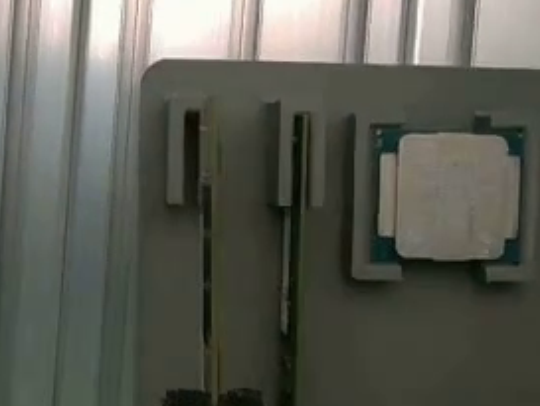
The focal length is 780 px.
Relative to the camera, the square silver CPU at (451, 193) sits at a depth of 11 in.
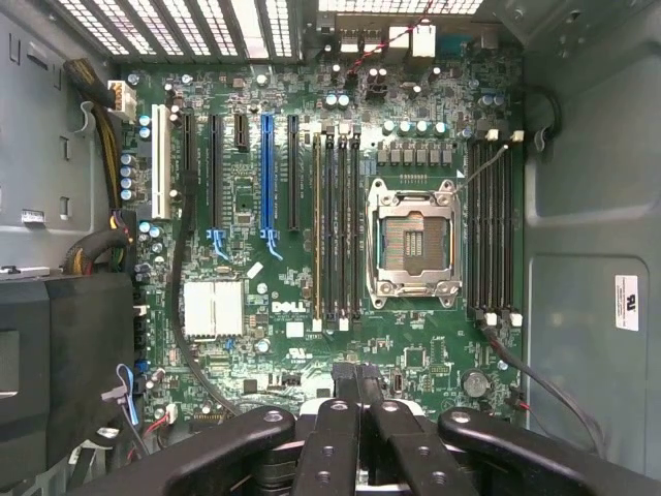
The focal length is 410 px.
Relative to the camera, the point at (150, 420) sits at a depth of 13 in.
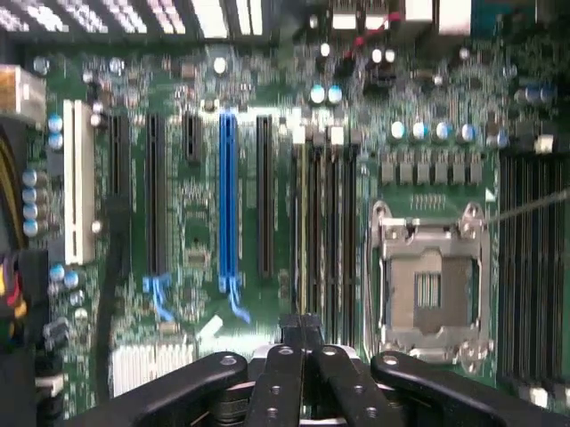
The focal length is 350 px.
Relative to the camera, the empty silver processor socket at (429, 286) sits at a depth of 8 in.
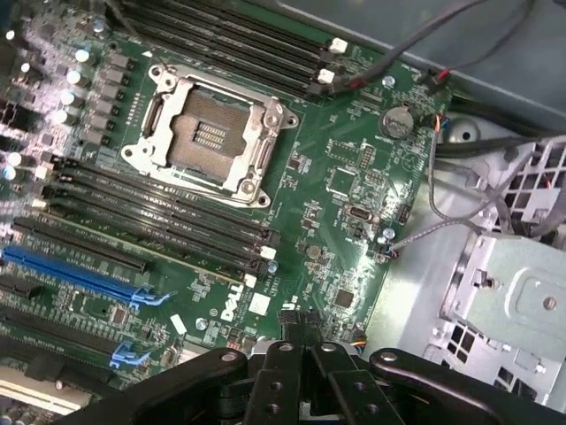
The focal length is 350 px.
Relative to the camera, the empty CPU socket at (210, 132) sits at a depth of 9 in.
